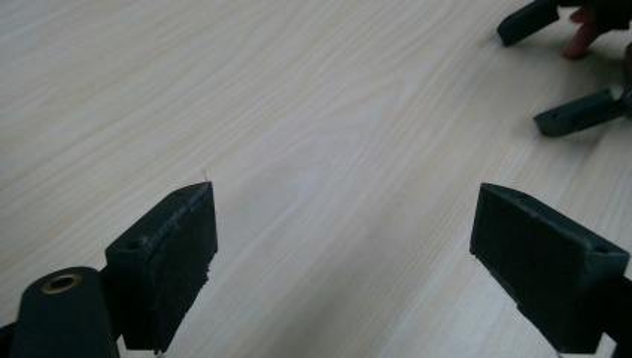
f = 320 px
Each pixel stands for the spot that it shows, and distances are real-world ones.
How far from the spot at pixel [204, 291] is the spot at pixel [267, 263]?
3.6 centimetres or so.

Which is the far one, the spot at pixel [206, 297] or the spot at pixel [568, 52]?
Farther: the spot at pixel [568, 52]

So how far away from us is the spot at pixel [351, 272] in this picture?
It's roughly 17.7 centimetres from the lens.

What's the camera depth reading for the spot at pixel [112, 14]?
Around 29.1 centimetres.

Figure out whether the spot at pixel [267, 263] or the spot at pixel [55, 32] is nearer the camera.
The spot at pixel [267, 263] is closest.

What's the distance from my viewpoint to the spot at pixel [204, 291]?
Looks like 17.1 centimetres.

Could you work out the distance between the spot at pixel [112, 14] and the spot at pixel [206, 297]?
Roughly 27.6 centimetres in a straight line.

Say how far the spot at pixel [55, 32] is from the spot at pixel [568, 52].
~43.3 centimetres

